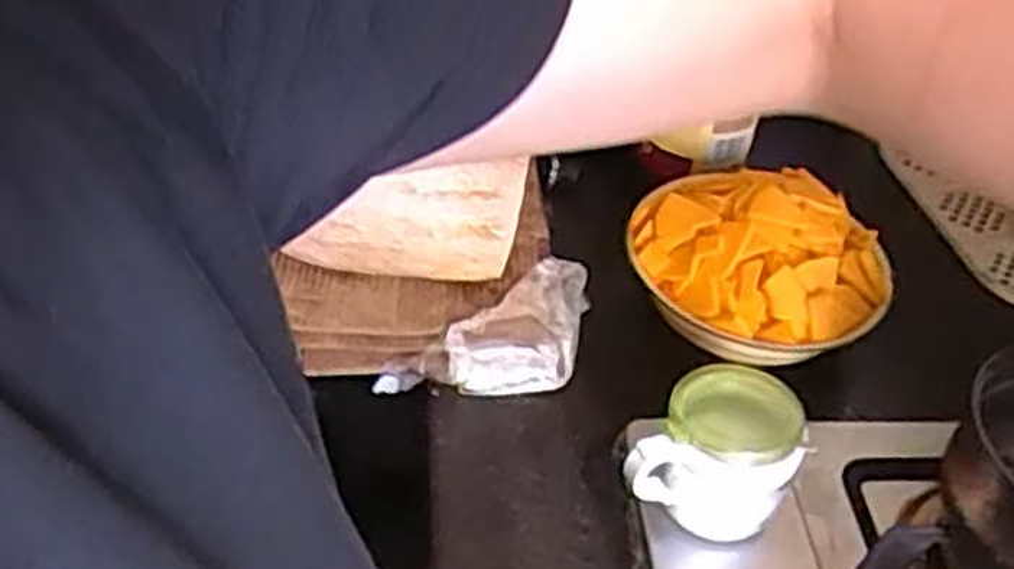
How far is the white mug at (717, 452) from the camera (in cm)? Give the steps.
Edges: (772, 374), (676, 523)
Physical size ≈ 11.6 cm
Apparent size = √((772 − 676)² + (523 − 374)²) = 177 px
Focal length ≈ 1060 px
Depth = focal length × physical size / apparent size = 1060 × 11.6 / 177 = 69.5 cm
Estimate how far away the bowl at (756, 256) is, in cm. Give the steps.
Edges: (630, 263), (890, 264)
Physical size ≈ 20.8 cm
Apparent size = √((890 − 630)² + (264 − 263)²) = 260 px
Depth = focal length × physical size / apparent size = 1060 × 20.8 / 260 = 84.8 cm
